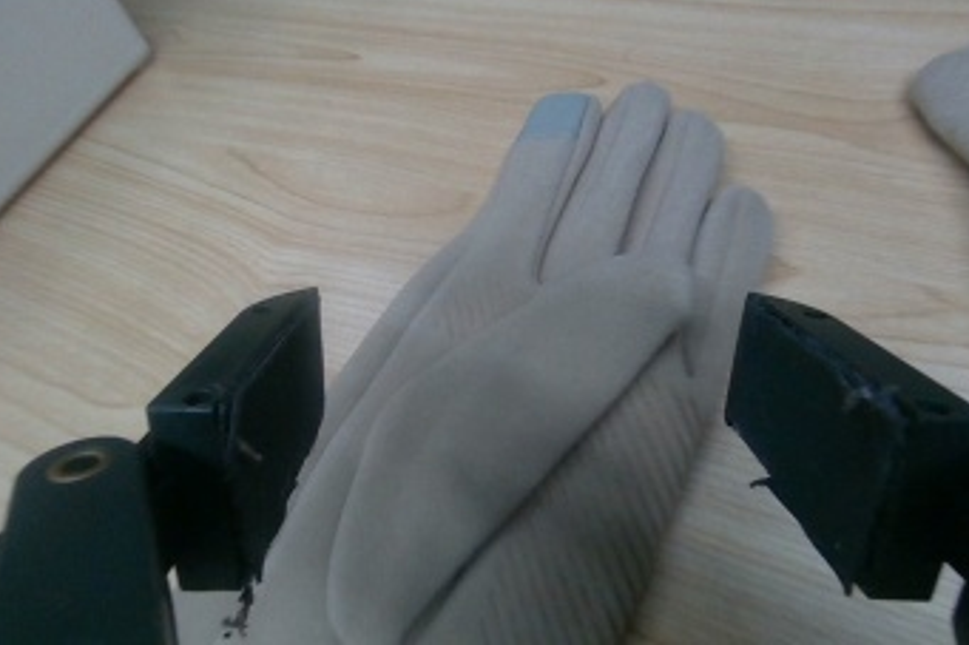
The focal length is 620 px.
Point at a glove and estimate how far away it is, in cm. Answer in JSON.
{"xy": [527, 393], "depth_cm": 13.6}
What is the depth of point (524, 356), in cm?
14.0
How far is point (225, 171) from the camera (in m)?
0.22
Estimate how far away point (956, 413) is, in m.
0.07
